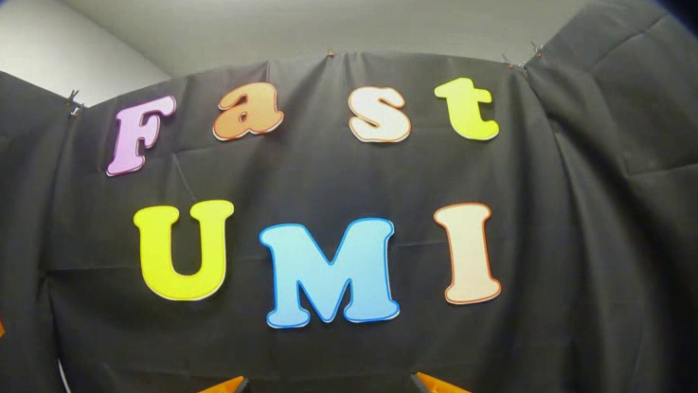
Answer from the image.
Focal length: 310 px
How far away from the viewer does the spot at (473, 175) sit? Somewhere near 0.889 m.
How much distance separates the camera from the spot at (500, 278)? Roughly 0.782 m.
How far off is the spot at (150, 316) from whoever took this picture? Approximately 0.709 m.
